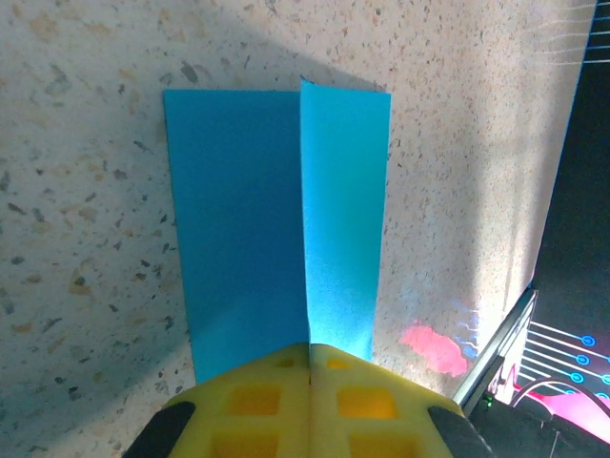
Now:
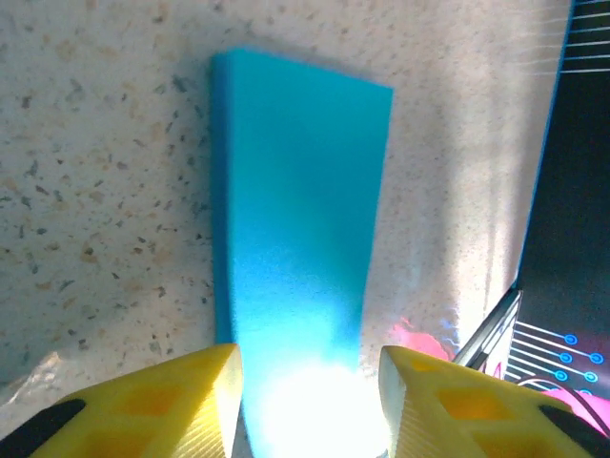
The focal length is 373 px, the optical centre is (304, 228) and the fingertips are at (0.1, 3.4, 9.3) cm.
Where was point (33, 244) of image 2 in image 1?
[7, 277]
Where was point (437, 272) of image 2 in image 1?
[461, 277]
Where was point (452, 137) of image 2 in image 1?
[481, 133]
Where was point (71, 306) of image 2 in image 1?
[59, 349]
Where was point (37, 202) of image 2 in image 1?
[10, 224]
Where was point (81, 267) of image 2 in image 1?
[70, 301]
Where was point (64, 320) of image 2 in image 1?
[49, 366]
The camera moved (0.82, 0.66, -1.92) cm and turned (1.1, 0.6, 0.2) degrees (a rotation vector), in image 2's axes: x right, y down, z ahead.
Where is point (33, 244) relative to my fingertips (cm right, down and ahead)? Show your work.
In image 1: (7, 277)
Lens distortion: small
Without the rotation = (7, 277) rotated by (-1.1, -0.6, -0.2) degrees = (0, 286)
Disparity in y = 286 - 244 = 42 px
Pixels from centre = 286 - 228 = 58 px
Depth = (focal length · move down - pixels from centre · move ahead) / disparity = (373 · 0.66 - 58 · (-1.92)) / 42 = (246.18 - (-111.36)) / 42 = 357.54 / 42 = 8.5 cm
Right of the camera = (x - centre x) · depth / focal length = (33 - 304) · 8.5 / 373 = -6.2 cm
Down from the camera = (y - centre y) · depth / focal length = (244 - 228) · 8.5 / 373 = 0.4 cm
Offset = (right, down, depth) - fingertips = (-6.2, 0.4, 8.5) - (0.1, 3.4, 9.3) = (-6.3, -3.0, -0.8) cm
If I closed now, would that point be between the fingertips? no
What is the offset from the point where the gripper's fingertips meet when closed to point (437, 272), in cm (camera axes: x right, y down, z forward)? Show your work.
In image 1: (461, 277)
Lens distortion: small
Without the rotation = (461, 277) rotated by (-1.1, -0.6, -0.2) degrees = (457, 284)
Disparity in x = 457 - 437 = 20 px
Pixels from centre = 457 - 304 = 153 px
Depth = (focal length · move right - pixels from centre · move ahead) / disparity = (373 · 0.82 - 153 · (-1.92)) / 20 = (305.86 - (-293.76)) / 20 = 599.62 / 20 = 30.0 cm
Right of the camera = (x - centre x) · depth / focal length = (437 - 304) · 30.0 / 373 = 10.7 cm
Down from the camera = (y - centre y) · depth / focal length = (272 - 228) · 30.0 / 373 = 3.5 cm
Offset = (right, down, depth) - fingertips = (10.7, 3.5, 30.0) - (0.1, 3.4, 9.3) = (10.6, 0.1, 20.7) cm
If I closed now, would that point be between the fingertips? no
